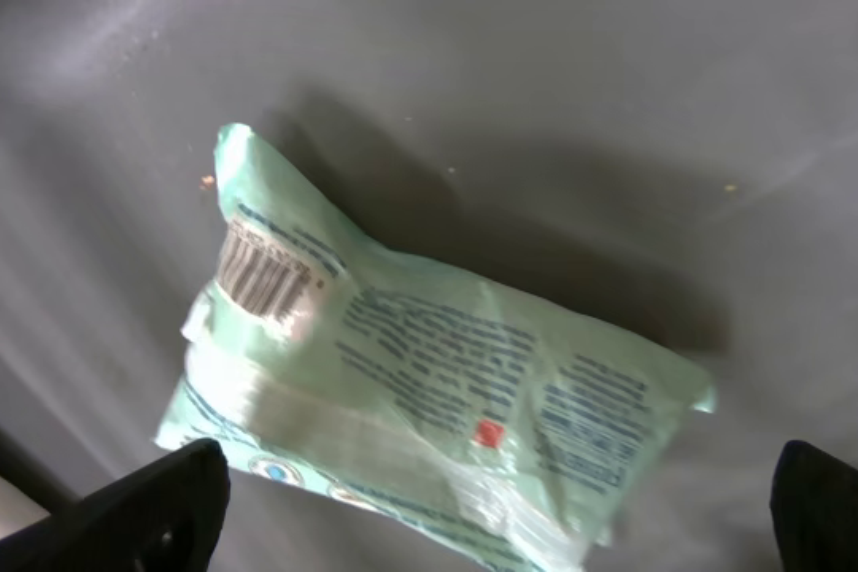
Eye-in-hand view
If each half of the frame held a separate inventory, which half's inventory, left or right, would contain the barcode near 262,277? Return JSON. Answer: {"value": "left"}
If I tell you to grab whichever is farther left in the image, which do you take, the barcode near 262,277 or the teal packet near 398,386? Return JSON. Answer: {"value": "the barcode"}
